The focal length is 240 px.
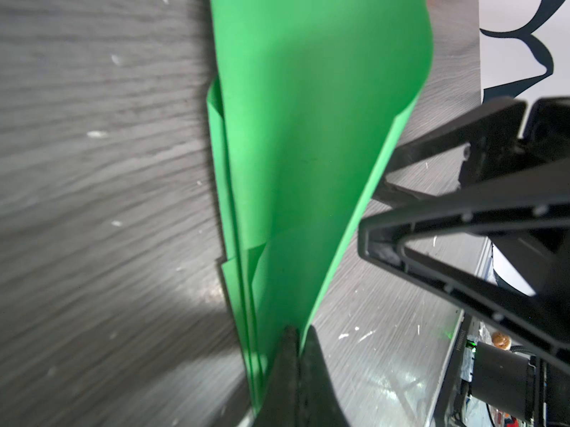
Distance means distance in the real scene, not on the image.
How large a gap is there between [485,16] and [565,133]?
0.458 m

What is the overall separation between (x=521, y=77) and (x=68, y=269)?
0.589 metres

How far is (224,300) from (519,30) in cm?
56.4

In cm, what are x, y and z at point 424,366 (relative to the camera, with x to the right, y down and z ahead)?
(13.3, 13.6, 22.5)

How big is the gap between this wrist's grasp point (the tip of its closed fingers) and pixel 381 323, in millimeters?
90

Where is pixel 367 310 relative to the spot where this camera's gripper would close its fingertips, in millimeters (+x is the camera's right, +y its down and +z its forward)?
(46, 8, 49)

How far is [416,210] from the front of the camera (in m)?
0.072

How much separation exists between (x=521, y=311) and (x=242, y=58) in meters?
0.111

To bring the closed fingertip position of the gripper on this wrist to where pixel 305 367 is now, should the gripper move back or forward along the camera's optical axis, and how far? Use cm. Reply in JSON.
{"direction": "back", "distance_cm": 2.4}

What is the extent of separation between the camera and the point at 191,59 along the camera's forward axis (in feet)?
0.215

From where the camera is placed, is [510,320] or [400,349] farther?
[400,349]

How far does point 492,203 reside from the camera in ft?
0.204

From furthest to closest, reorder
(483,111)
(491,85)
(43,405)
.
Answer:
(491,85)
(483,111)
(43,405)

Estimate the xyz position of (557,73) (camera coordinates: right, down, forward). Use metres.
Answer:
(0.428, -0.206, 0.345)

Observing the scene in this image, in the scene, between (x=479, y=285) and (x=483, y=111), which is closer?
(x=479, y=285)

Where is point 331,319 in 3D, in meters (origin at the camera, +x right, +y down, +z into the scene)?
(0.024, 0.049, 0.121)

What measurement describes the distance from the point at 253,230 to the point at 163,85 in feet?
0.150

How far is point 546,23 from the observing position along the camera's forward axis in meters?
0.332

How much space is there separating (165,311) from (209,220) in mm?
26

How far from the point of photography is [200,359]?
76 millimetres

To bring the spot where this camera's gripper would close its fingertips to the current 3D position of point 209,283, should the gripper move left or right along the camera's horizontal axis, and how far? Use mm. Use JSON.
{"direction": "left", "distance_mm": 27}

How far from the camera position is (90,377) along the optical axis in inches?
2.29

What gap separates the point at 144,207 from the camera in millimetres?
62

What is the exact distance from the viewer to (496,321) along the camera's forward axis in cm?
7.5

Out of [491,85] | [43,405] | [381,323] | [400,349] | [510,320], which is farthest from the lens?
[491,85]

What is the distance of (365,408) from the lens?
0.149 meters
